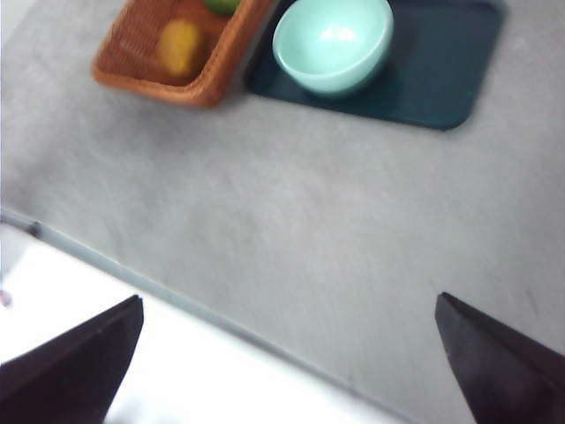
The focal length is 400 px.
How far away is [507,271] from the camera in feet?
1.094

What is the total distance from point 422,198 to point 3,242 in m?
0.538

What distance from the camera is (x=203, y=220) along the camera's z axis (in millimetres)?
449

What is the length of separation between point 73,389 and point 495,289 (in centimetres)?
32.8

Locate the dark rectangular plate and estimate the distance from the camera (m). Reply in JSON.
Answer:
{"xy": [441, 71], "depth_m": 0.414}

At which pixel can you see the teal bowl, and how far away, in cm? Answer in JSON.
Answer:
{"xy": [333, 40], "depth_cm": 46.1}

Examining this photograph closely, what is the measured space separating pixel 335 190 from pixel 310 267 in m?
0.084

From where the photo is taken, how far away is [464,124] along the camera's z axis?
15.35 inches

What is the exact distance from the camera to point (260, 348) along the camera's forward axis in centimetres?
37.9

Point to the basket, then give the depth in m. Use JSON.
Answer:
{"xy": [133, 53], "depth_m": 0.545}

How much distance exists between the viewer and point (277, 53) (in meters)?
0.416

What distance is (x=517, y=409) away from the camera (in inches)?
3.37

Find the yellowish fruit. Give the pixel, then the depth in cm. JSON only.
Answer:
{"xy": [178, 46], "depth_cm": 47.5}

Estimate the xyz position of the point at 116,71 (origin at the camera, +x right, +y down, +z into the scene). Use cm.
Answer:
(-23.0, -18.4, 53.1)

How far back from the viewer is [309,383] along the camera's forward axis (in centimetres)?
35.3

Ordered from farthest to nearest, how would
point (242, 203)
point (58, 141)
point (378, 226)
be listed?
1. point (58, 141)
2. point (242, 203)
3. point (378, 226)

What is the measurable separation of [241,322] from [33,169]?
1.326 feet

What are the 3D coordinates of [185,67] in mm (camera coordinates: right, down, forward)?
(-125, -172, 481)

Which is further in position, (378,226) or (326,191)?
(326,191)

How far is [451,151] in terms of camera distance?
385 mm

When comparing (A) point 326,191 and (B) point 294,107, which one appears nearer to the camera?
(A) point 326,191
